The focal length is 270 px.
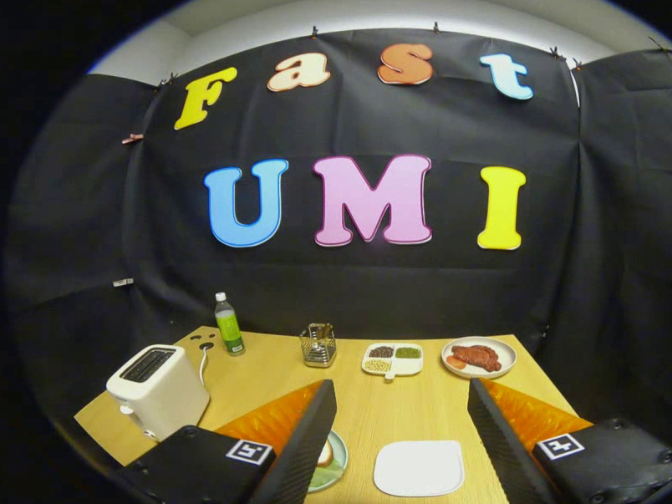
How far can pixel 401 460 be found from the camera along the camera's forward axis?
1.024 ft

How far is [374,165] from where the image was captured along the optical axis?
813 mm

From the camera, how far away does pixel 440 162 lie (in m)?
0.776

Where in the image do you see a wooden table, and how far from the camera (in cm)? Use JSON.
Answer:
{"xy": [397, 414], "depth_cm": 44.8}

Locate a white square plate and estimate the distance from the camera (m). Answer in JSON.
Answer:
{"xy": [420, 467], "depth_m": 0.286}

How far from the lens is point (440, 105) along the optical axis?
750 mm

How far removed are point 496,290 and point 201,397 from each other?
936mm

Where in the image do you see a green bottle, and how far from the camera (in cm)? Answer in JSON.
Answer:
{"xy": [227, 323], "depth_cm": 75.8}

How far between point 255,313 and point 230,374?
0.325m

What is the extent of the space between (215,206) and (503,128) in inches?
41.30

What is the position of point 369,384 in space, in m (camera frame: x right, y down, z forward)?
(0.065, 0.357, 0.578)

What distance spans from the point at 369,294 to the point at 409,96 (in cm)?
77.9

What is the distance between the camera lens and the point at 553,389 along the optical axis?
38.8 cm

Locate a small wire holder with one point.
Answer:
(319, 343)

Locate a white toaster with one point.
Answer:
(155,389)

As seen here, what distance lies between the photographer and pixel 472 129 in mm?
741

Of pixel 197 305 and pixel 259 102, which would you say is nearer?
pixel 259 102

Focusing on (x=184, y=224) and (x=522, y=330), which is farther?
(x=184, y=224)

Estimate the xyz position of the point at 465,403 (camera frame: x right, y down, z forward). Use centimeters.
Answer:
(25.1, 36.1, 43.7)

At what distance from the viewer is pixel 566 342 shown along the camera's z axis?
0.725m

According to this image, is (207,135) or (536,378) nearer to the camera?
(536,378)

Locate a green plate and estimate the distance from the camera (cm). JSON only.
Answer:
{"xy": [336, 466], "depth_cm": 31.1}

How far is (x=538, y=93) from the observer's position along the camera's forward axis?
2.163ft
